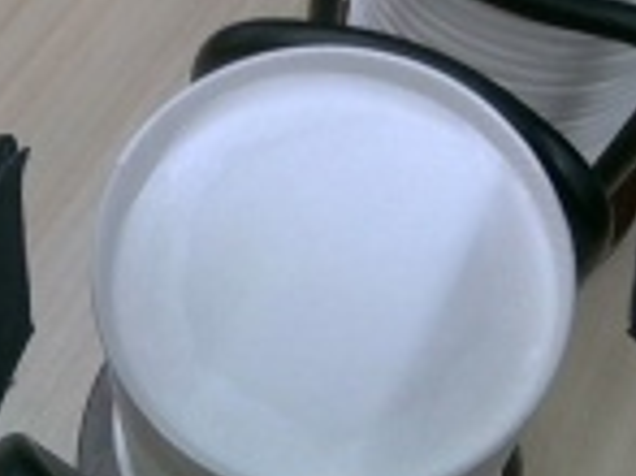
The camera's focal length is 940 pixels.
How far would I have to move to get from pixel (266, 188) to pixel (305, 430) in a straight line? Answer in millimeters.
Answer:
29
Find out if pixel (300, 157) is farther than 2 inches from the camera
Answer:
yes
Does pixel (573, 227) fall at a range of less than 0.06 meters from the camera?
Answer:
no
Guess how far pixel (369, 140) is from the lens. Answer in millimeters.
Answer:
118
